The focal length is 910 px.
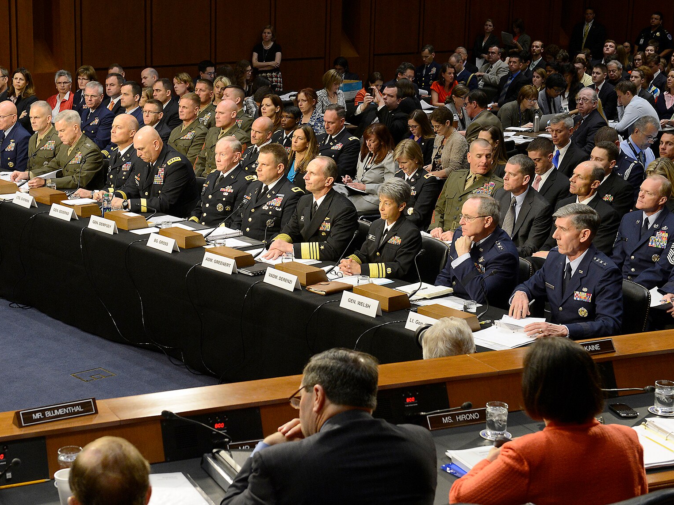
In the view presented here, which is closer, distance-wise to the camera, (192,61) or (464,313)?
(464,313)

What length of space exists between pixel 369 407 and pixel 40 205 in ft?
14.7

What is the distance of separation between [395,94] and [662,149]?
318cm

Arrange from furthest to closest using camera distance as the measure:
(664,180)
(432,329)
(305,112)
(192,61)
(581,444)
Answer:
(192,61) > (305,112) > (664,180) > (432,329) > (581,444)

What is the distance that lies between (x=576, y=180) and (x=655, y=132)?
2191 millimetres

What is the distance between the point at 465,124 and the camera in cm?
942

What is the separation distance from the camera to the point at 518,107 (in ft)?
31.4

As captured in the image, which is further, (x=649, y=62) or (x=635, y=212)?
(x=649, y=62)

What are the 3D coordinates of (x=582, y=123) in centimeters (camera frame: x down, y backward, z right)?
(-115, -817, 218)

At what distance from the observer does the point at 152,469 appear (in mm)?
2386

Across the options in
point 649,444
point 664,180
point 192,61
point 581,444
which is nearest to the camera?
point 581,444

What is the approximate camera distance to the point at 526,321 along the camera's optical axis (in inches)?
150

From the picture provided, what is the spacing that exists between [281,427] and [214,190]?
157 inches

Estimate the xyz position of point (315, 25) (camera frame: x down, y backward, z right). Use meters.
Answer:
(-3.47, -13.85, -0.33)

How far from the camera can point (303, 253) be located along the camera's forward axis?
5102mm

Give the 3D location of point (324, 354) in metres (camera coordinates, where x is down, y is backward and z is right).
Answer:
(0.23, -2.10, -0.03)

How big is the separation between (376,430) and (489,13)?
15.6m

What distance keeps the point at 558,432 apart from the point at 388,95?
7229 mm

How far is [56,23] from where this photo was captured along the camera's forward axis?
439 inches

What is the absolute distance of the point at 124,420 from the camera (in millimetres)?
2377

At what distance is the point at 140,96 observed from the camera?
962 centimetres

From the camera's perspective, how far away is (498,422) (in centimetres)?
265

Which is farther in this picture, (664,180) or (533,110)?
(533,110)
